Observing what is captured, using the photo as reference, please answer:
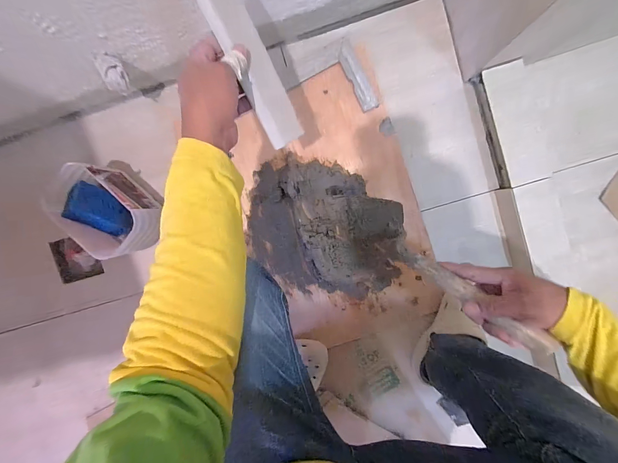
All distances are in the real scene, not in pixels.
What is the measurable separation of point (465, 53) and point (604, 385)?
59.1 centimetres

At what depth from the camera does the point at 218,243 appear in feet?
0.91

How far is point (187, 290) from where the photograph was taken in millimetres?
250

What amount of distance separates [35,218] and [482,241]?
153.9 cm

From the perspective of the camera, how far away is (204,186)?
274 millimetres

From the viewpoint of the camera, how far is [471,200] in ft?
2.03

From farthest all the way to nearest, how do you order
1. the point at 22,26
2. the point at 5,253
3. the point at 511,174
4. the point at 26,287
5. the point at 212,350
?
the point at 26,287
the point at 5,253
the point at 511,174
the point at 22,26
the point at 212,350

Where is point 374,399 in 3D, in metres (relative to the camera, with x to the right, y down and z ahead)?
(0.148, 0.379, 0.643)

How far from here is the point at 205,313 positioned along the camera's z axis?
257 millimetres

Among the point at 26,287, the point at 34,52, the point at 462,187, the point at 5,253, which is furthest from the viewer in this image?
the point at 26,287

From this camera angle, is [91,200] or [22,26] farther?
[91,200]

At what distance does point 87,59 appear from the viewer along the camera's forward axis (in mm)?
489

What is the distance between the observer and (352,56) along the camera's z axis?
563 mm

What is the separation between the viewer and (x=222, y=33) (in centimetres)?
32.2

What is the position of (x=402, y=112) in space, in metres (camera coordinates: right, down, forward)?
(0.195, -0.248, 0.593)

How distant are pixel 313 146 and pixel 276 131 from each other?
0.23 meters

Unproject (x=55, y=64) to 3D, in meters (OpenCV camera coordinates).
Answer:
(-0.432, -0.284, 0.484)

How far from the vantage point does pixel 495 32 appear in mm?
494

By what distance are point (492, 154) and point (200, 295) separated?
2.099ft

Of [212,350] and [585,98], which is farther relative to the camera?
[585,98]

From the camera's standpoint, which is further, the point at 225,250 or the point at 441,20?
the point at 441,20

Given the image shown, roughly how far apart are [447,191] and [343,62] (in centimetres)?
34.5

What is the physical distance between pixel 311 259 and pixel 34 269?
122.9cm
